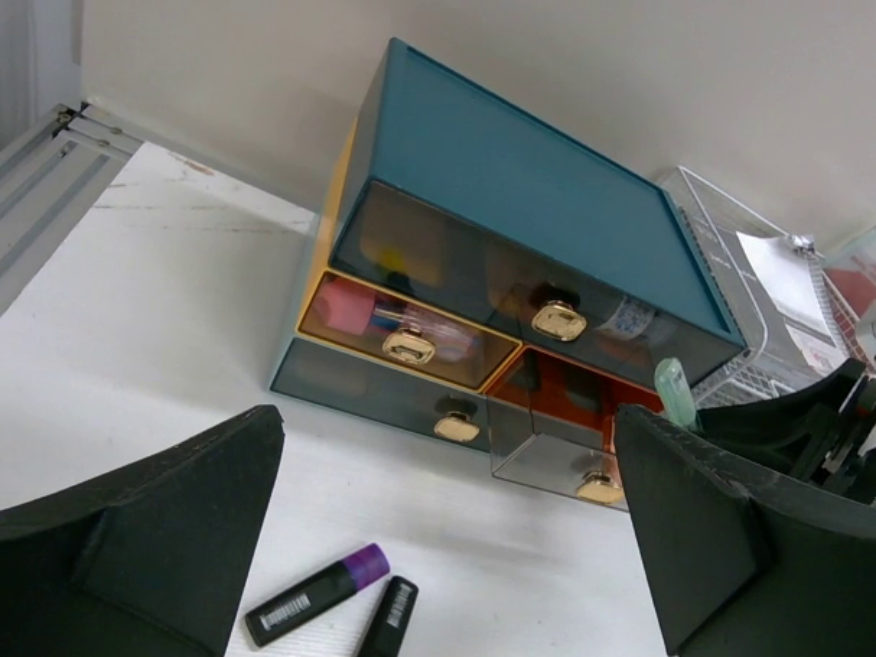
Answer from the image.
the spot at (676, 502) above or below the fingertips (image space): below
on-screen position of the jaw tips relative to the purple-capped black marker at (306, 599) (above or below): above
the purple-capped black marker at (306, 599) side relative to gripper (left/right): left
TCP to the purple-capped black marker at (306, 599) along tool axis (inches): 1.2
